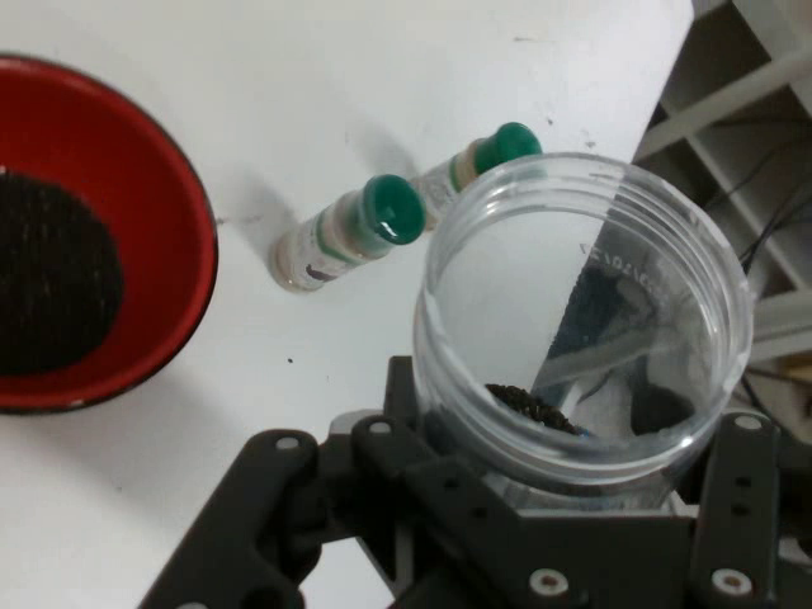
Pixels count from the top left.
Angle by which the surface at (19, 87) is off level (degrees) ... 65°
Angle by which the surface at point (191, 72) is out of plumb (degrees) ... 90°
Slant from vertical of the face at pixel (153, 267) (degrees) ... 24°
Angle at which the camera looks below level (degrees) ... 52°
